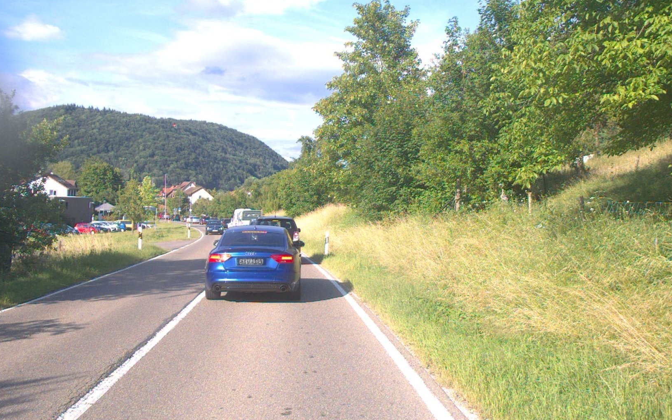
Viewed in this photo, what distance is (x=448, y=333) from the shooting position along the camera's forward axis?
28.6ft

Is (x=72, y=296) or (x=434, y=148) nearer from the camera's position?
(x=72, y=296)

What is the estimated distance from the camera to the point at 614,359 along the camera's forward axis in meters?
6.05

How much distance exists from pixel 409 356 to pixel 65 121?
12.7 metres

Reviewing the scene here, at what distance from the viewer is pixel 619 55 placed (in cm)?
995

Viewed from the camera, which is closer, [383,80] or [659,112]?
[659,112]

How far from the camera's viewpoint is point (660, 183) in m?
18.9

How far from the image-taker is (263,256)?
1186 cm

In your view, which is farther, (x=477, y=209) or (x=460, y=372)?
(x=477, y=209)

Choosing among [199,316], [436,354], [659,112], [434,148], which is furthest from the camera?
[434,148]

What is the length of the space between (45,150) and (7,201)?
4.99 feet

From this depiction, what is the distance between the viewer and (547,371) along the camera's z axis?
6.39 meters

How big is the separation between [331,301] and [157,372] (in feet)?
20.1

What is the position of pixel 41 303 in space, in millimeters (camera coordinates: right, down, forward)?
(-5221, 1582, 11724)

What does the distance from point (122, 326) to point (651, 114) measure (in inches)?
421

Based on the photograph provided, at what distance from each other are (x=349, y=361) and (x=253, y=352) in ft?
3.76

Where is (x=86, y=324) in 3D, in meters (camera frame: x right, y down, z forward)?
(-3.60, 1.58, 9.55)

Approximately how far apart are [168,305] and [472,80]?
16913 millimetres

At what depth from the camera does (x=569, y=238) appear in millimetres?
14012

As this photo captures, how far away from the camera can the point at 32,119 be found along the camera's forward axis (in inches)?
677

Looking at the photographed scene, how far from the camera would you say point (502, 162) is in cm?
2192

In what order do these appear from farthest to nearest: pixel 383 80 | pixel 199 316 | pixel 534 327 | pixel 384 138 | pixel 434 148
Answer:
pixel 383 80 → pixel 384 138 → pixel 434 148 → pixel 199 316 → pixel 534 327

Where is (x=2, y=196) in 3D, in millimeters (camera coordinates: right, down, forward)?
(-7992, -304, 15879)
